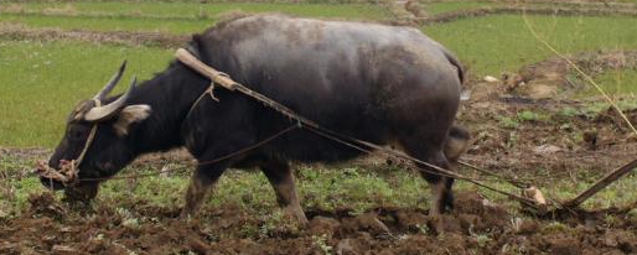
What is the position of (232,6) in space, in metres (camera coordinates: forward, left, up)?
(24.52, 2.18, 3.07)

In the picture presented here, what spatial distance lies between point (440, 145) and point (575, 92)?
832 cm

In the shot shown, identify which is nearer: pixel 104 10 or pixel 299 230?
pixel 299 230

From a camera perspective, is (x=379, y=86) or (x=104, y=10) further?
(x=104, y=10)

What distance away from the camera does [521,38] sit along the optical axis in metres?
20.6

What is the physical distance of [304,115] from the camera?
7.12 metres

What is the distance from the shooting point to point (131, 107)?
7.09 m

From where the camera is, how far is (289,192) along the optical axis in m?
7.47

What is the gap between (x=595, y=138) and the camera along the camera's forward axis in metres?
10.6

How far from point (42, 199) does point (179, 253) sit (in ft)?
4.91

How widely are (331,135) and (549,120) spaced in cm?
551

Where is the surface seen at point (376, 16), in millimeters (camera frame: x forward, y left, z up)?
(23126, -1393, 2681)

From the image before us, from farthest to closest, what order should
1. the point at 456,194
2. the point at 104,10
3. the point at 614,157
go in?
1. the point at 104,10
2. the point at 614,157
3. the point at 456,194

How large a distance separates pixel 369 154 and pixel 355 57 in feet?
2.45

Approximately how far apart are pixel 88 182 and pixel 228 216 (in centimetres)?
109

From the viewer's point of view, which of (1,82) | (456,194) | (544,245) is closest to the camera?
(544,245)

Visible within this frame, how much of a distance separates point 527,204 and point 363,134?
1.34 metres

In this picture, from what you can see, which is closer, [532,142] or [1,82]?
[532,142]

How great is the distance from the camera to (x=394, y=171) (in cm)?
957

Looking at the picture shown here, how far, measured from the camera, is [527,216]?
721 centimetres

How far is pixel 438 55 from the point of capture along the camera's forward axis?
7235 millimetres

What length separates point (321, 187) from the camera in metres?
8.82

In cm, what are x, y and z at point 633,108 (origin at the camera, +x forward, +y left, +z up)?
(1228, -411, 25)
